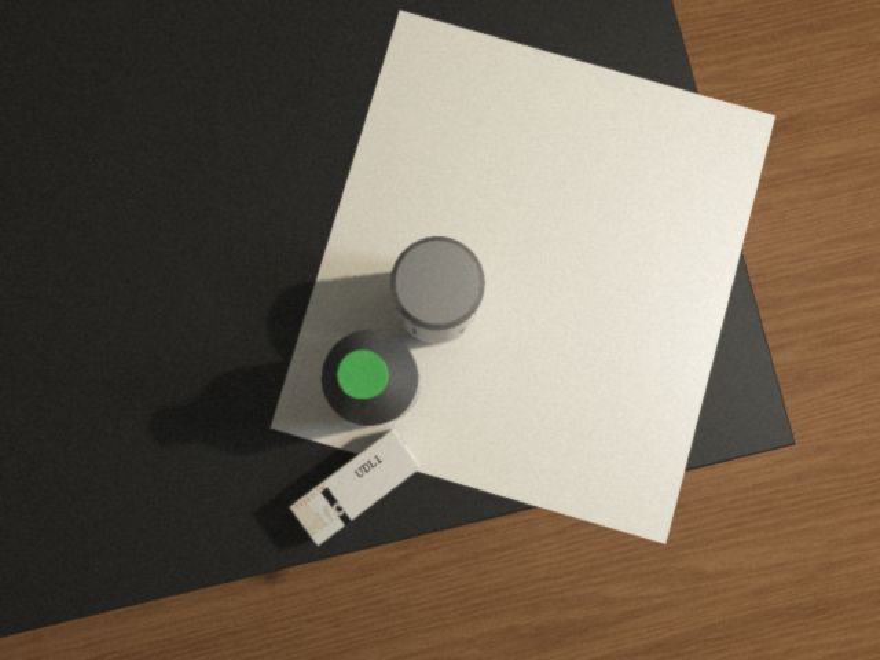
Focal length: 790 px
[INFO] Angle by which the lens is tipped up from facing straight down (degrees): 6 degrees
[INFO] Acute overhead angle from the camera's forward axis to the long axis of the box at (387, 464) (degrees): 48 degrees
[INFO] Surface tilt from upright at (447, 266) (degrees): 90 degrees
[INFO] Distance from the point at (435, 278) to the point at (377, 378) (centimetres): 9.7 centimetres
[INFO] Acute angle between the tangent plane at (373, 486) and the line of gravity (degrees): 90 degrees
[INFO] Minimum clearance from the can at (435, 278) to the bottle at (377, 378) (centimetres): 1.4 centimetres
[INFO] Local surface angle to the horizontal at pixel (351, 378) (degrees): 0 degrees
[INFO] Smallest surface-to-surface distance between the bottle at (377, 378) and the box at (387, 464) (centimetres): 0.6 centimetres
